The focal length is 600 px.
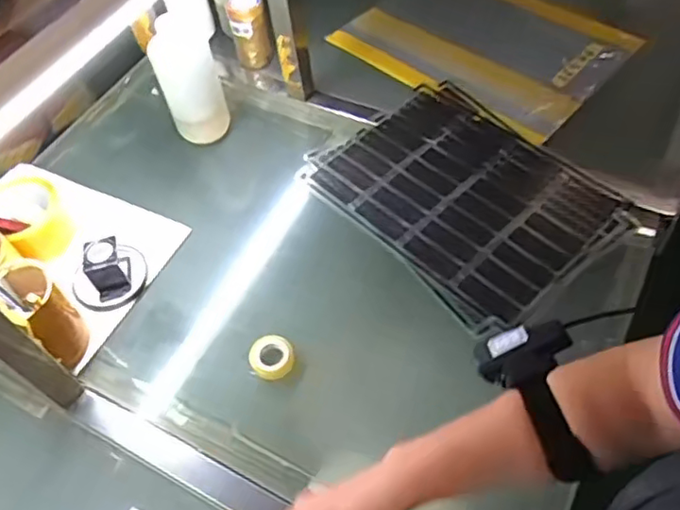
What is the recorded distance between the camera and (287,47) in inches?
31.46

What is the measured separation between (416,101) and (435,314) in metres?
0.35

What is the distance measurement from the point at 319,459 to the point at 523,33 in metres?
0.77

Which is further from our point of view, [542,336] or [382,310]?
[382,310]

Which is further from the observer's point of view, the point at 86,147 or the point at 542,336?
the point at 86,147

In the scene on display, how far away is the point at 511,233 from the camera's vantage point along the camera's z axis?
68.9 cm

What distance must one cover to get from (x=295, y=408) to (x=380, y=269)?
0.598 feet

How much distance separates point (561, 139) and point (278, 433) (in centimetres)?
59.1

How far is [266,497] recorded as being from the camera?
54.2 centimetres

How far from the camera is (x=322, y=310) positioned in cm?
64.2

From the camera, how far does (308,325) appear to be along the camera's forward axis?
0.63 metres

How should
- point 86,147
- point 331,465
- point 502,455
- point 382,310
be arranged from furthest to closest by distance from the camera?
point 86,147, point 382,310, point 331,465, point 502,455

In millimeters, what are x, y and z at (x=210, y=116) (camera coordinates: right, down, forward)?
(-172, -183, 792)

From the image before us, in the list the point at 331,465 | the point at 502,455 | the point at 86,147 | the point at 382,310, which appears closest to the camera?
the point at 502,455

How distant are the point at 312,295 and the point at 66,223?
304 mm

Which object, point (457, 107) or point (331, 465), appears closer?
point (331, 465)

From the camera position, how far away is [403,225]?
0.72 m

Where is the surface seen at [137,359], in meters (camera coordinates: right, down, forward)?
(-0.218, 0.112, 0.643)

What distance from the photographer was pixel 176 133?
81.9 centimetres

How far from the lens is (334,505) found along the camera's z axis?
43.5cm

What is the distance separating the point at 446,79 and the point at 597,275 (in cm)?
36.4

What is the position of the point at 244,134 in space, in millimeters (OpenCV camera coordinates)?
(-132, -166, 825)

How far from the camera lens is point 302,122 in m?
0.84
